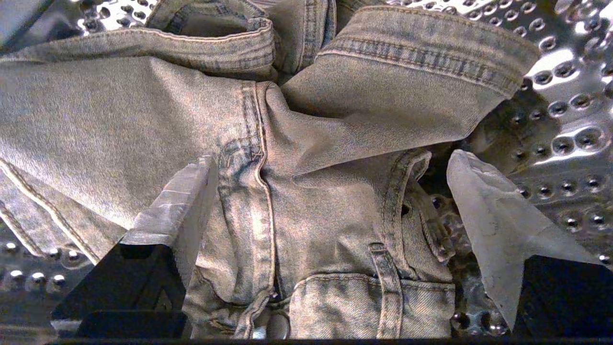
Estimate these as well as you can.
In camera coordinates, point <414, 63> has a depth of 0.184 m.
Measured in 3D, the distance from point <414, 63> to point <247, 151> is 0.127 m.
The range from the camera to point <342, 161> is 0.186 m.
